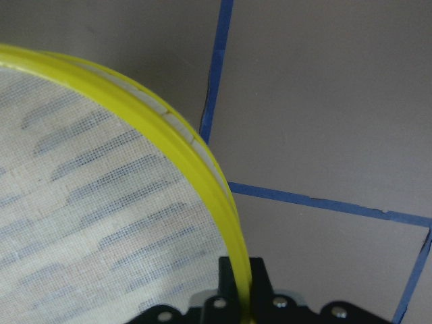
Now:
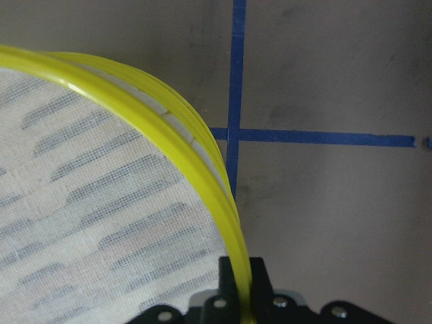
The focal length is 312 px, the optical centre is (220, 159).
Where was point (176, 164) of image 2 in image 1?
moved
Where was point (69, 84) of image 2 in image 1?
moved
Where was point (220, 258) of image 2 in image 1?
moved
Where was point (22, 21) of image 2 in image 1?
out of view
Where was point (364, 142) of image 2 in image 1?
hidden
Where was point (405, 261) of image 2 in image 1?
hidden
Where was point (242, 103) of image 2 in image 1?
out of view
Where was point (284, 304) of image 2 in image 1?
on the gripper
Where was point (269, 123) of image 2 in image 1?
out of view
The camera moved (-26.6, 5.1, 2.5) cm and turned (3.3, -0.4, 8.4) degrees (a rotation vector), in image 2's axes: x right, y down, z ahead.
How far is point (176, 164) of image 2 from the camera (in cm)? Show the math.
In image 1: it moved, so can't triangulate
Depth ≈ 11.7 cm
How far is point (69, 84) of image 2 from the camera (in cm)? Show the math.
In image 1: it moved, so can't triangulate
Depth ≈ 11.0 cm
